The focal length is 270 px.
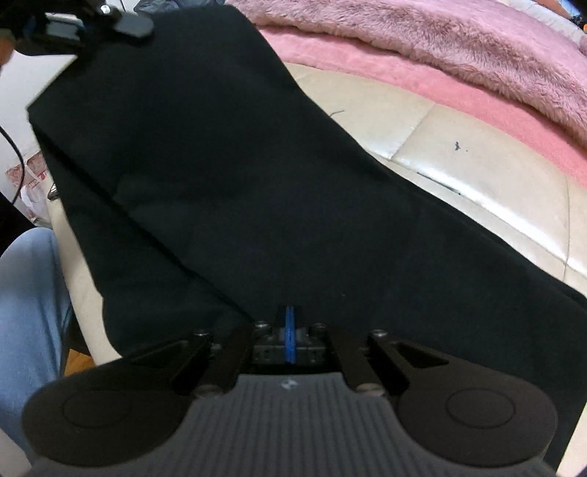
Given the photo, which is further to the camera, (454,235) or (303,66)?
(303,66)

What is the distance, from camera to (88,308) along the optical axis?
22.5 centimetres

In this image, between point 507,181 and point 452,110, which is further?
point 452,110

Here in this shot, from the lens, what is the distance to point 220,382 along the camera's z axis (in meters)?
0.060

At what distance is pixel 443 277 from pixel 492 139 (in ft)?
0.692

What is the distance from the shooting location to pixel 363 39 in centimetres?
35.2

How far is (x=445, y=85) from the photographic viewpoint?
0.301 metres

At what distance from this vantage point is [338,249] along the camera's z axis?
0.631 ft

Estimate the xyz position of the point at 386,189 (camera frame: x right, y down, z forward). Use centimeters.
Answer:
(7.6, -4.6, 20.8)

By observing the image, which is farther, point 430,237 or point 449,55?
point 449,55

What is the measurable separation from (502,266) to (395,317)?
3.66 inches

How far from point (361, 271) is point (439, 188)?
0.388 feet

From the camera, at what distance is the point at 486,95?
27.3cm

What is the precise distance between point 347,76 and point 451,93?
0.159 m

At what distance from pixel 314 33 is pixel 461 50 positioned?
0.273 m

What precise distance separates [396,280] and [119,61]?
24.0 centimetres

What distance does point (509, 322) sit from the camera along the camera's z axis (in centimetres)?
14.1

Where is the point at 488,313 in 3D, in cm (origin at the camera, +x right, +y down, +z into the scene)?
(13.7, 4.6, 15.0)

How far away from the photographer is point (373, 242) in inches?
7.56

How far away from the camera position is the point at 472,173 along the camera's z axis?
0.734ft

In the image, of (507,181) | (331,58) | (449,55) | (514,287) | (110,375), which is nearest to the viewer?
(110,375)

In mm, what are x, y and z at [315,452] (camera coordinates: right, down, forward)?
(5, 37, 39)

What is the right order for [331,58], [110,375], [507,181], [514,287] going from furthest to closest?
[331,58], [507,181], [514,287], [110,375]
